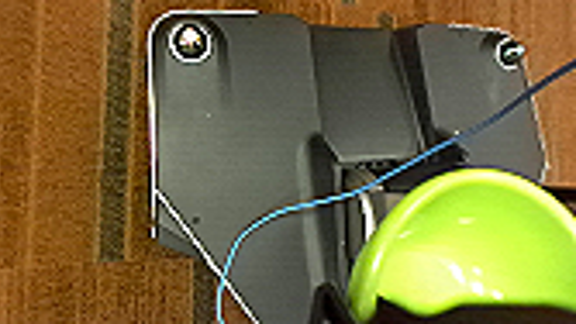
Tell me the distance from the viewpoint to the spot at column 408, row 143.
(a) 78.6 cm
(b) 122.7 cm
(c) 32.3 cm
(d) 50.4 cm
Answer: (d)
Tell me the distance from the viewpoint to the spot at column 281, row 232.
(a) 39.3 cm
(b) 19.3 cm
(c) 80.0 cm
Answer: (a)
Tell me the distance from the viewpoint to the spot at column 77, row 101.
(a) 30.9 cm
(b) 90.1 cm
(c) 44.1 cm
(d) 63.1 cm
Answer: (d)
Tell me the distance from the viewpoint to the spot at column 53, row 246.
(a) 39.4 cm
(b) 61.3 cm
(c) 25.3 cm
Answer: (b)
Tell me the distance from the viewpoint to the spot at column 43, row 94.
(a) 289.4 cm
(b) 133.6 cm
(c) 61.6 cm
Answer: (c)
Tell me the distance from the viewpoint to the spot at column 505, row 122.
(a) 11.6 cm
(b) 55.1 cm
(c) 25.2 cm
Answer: (b)
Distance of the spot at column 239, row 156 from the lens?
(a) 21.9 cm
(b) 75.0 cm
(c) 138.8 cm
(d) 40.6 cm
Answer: (d)
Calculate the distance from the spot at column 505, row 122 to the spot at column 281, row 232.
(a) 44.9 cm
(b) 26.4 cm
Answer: (a)
